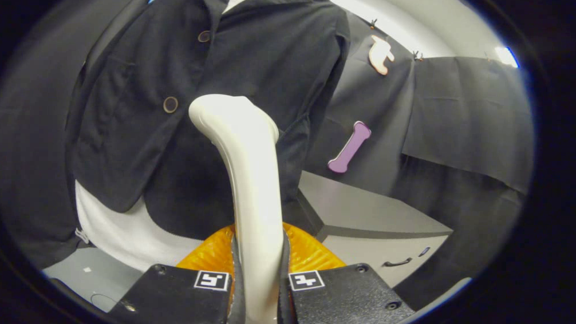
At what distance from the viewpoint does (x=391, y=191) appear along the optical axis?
96.7 cm

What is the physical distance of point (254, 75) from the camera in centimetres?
22.1

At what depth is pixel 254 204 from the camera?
0.364ft

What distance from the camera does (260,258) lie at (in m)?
0.10

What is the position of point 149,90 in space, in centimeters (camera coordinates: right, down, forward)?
(-17.6, -10.6, 17.6)

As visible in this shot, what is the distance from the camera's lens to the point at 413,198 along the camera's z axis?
2.657ft

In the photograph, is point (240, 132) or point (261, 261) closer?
point (261, 261)

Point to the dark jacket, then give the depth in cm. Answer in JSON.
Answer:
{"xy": [213, 72], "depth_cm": 20.1}

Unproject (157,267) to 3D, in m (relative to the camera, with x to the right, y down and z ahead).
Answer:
(-0.057, 0.058, 0.057)

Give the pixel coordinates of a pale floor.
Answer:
[87,279]

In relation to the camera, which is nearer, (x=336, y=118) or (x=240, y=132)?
(x=240, y=132)

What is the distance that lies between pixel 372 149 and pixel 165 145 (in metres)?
0.93

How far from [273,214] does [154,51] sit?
279 mm

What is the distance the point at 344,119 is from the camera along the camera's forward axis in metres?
0.81

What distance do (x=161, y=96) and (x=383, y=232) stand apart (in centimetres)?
38.5

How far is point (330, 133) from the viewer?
0.81 meters

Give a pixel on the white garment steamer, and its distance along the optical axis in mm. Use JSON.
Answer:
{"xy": [250, 169], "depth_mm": 116}

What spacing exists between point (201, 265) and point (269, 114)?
0.21 m

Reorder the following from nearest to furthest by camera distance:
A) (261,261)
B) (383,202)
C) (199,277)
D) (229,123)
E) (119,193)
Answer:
(199,277)
(261,261)
(229,123)
(119,193)
(383,202)

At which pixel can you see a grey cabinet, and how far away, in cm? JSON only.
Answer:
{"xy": [378, 221], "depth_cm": 29.3}

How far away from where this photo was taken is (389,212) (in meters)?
0.38
